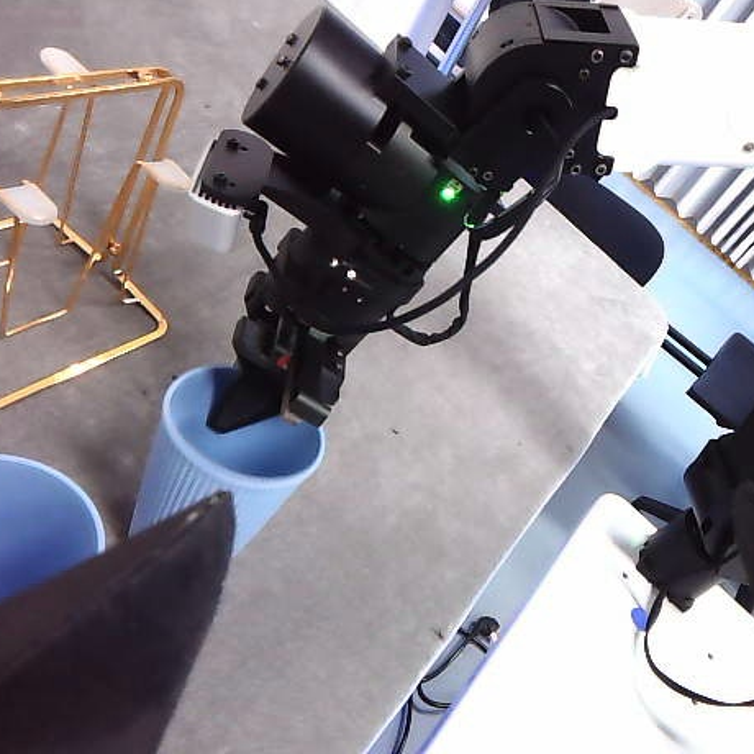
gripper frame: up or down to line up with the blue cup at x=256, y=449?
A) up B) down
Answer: B
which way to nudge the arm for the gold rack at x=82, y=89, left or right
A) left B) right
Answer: A
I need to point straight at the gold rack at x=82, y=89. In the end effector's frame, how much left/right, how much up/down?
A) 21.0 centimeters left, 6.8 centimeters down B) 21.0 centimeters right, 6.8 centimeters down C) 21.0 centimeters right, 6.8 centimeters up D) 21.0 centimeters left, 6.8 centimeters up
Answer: D
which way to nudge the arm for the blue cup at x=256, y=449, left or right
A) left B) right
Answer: A
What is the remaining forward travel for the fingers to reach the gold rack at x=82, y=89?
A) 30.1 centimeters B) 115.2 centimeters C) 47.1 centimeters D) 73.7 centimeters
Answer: A
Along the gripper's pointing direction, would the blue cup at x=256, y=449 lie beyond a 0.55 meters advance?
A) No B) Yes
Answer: A
